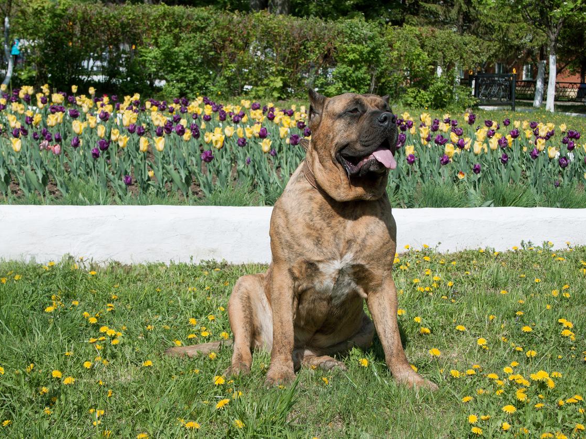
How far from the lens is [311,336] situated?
3.45 m

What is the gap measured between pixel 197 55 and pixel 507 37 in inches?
669

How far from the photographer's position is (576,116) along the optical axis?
58.2 ft

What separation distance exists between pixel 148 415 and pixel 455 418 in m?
1.36

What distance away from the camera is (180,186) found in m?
5.81

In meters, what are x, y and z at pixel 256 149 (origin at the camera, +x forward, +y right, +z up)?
(6.38, -0.38, 0.72)

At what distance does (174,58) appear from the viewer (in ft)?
43.9

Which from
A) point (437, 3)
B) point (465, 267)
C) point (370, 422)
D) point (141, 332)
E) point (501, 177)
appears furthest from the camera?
point (437, 3)

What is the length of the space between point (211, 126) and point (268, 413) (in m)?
5.33

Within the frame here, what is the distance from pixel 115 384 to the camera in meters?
2.98

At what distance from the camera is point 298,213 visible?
3.07m

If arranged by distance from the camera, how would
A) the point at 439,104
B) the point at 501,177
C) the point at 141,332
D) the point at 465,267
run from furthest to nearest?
the point at 439,104 > the point at 501,177 > the point at 465,267 > the point at 141,332

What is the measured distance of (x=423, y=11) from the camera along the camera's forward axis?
99.2 feet

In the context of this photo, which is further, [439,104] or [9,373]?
[439,104]

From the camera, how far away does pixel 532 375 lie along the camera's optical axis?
9.24 ft

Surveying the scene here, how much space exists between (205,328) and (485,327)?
173 centimetres

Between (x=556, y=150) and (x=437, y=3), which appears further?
(x=437, y=3)

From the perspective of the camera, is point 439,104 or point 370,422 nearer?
point 370,422

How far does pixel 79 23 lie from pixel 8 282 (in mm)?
10392

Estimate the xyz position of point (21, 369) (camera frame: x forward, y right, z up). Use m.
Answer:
(2.98, -1.31, -0.73)

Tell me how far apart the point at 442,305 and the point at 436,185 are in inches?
83.3

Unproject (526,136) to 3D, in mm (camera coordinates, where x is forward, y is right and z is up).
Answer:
(7221, 2756, 984)

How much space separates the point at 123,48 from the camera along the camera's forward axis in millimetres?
13784
